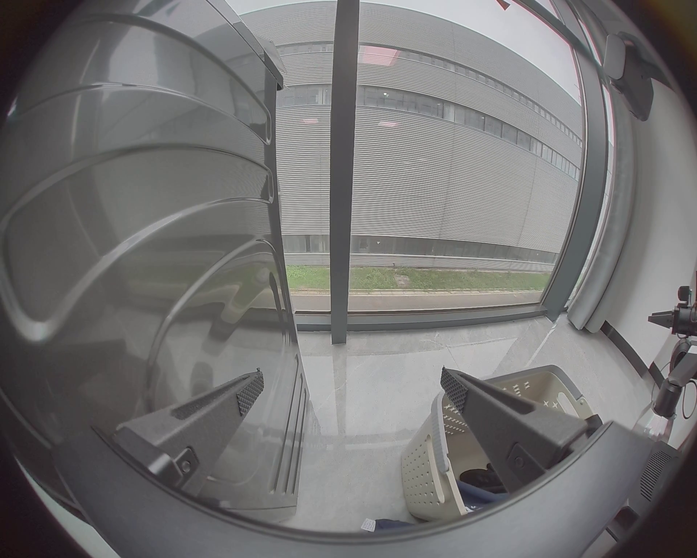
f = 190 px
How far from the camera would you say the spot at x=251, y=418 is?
Approximately 179mm
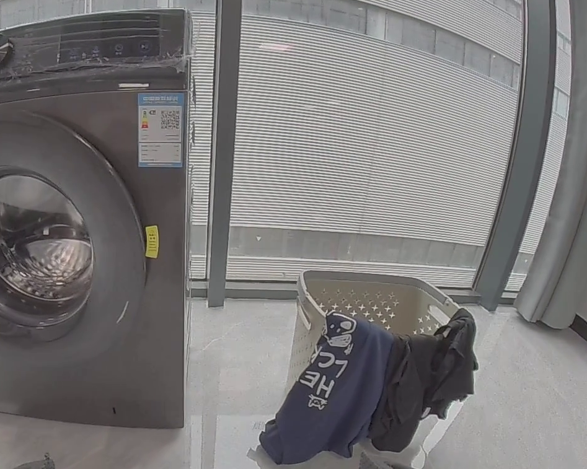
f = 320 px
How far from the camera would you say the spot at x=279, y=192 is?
Approximately 1361mm
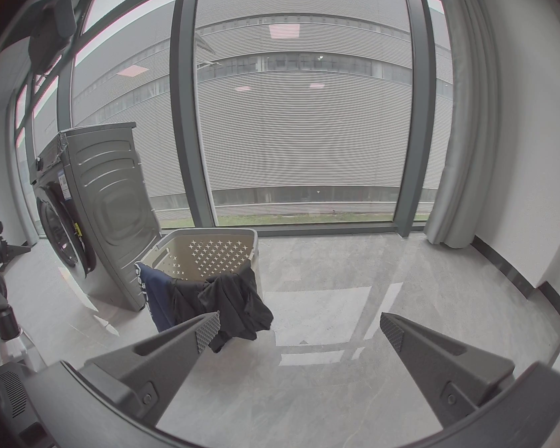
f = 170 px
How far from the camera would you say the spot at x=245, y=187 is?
Approximately 1182mm
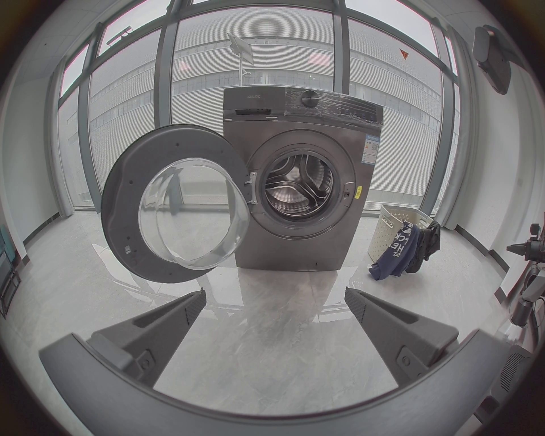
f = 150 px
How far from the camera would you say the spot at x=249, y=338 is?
Approximately 475mm
